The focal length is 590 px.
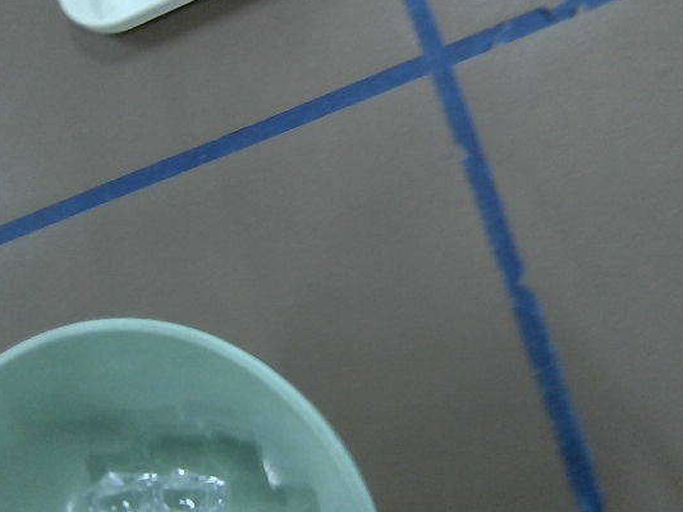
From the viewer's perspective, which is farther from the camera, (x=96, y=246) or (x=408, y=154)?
(x=96, y=246)

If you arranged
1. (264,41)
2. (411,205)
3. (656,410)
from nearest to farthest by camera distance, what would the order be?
1. (656,410)
2. (411,205)
3. (264,41)

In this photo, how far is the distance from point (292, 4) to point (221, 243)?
12.0 cm

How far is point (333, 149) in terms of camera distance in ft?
0.864

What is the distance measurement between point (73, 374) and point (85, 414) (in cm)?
1.5

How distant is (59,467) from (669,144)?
0.252 m

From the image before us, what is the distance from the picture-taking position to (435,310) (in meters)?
0.240

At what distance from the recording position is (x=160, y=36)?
0.974ft

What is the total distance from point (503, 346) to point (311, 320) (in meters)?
0.079

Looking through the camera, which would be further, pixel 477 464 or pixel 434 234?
pixel 434 234

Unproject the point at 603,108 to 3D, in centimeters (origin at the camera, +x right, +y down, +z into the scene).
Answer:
(10.5, -6.0, 24.0)

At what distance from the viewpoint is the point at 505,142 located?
24.6 cm

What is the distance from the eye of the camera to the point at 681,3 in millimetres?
240

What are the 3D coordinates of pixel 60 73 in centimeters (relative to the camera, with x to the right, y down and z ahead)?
(-14.7, -9.5, 30.7)

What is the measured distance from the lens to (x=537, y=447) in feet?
0.726

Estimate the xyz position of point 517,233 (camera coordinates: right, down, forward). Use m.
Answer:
(0.070, -0.009, 0.238)

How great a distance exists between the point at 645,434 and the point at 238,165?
0.651ft

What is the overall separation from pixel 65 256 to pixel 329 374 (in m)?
0.144

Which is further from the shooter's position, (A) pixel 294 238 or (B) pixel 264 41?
(B) pixel 264 41

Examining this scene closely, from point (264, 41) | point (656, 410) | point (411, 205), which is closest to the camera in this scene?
point (656, 410)

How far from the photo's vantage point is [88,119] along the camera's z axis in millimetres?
297

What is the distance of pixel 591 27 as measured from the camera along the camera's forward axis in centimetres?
24.7

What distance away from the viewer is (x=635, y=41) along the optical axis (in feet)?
0.792
